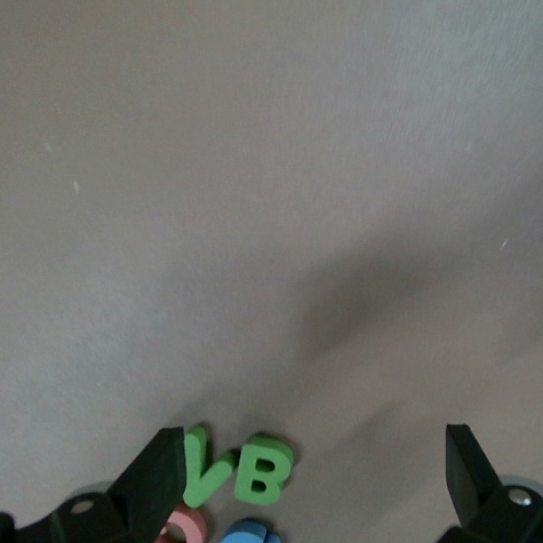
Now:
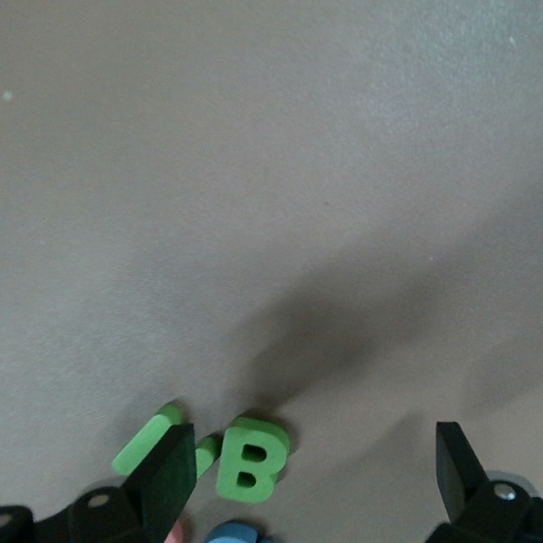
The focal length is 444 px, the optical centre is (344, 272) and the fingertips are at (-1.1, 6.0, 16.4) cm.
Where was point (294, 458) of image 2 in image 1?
[297, 469]
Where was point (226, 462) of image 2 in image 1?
[243, 472]
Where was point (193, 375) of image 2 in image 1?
[217, 394]
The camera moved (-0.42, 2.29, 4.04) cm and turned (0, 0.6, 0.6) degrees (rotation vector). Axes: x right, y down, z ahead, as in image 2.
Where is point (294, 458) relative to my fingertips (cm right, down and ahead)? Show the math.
Match in image 1: (297, 469)
Lens distortion: small
Without the rotation = (297, 469) rotated by (0, -0.6, -0.6) degrees = (294, 470)
Parallax in y = 470 - 458 = 12 px
Pixels from centre = 470 - 272 = 198 px
Depth = (focal length * move down - pixels from centre * move ahead) / parallax = (444 * 2.29 - 198 * 4.04) / 12 = (1016.76 - 799.92) / 12 = 216.84 / 12 = 18.1 cm
Right of the camera = (x - centre x) * depth / focal length = (294 - 344) * 18.1 / 444 = -2.0 cm
Down from the camera = (y - centre y) * depth / focal length = (458 - 272) * 18.1 / 444 = 7.6 cm
From the fingertips = (right, down, depth) - fingertips = (-2.0, 7.6, 18.1) - (-1.1, 6.0, 16.4) = (-0.9, 1.6, 1.7) cm
Would closing now pinch that exact spot? no
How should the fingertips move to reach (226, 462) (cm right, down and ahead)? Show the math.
Match in image 1: (243, 472)
Lens distortion: small
Without the rotation = (243, 472) rotated by (0, -0.6, -0.6) degrees = (240, 474)
Parallax in x = 240 - 226 = 14 px
Pixels from centre = 240 - 344 = -104 px
Depth = (focal length * move right - pixels from centre * move ahead) / parallax = (444 * (-0.42) - (-104) * 4.04) / 14 = (-186.48 - (-420.16)) / 14 = 233.68 / 14 = 16.7 cm
Right of the camera = (x - centre x) * depth / focal length = (226 - 344) * 16.7 / 444 = -4.4 cm
Down from the camera = (y - centre y) * depth / focal length = (462 - 272) * 16.7 / 444 = 7.1 cm
From the fingertips = (right, down, depth) - fingertips = (-4.4, 7.1, 16.7) - (-1.1, 6.0, 16.4) = (-3.3, 1.1, 0.3) cm
Would closing now pinch that exact spot? maybe
